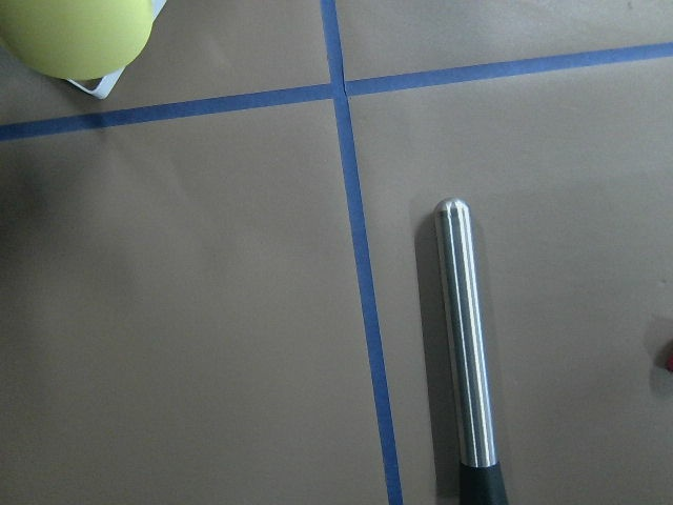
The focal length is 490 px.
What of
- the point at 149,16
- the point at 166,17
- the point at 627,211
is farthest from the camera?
the point at 627,211

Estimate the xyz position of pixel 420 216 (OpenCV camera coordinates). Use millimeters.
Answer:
(56, -26, 329)

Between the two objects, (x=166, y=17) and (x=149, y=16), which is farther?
(x=166, y=17)

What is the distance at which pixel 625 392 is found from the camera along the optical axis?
1.118 feet

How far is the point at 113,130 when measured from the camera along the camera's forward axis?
1.037 ft

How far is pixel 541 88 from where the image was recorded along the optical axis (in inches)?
13.00

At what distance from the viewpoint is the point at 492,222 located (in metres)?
0.33

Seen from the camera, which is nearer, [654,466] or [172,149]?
[172,149]

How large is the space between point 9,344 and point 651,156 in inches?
17.63

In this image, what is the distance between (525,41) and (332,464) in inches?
12.34

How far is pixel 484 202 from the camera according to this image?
0.33 metres

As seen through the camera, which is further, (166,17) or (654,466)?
(654,466)

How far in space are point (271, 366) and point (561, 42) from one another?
0.960 feet

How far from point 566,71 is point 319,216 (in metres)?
0.19

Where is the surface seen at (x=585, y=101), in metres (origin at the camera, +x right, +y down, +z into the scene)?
(0.169, -0.105, 0.332)

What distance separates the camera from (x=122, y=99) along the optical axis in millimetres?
316

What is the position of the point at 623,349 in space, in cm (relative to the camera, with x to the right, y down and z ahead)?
(19.9, 6.6, 34.0)

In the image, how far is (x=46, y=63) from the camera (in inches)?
8.75

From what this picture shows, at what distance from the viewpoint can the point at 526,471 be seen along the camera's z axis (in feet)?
1.11

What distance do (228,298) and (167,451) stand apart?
0.362 ft

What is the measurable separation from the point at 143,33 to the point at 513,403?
31.7cm

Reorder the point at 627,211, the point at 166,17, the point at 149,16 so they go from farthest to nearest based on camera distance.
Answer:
the point at 627,211 > the point at 166,17 > the point at 149,16

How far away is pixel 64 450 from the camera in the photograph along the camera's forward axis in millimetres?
321
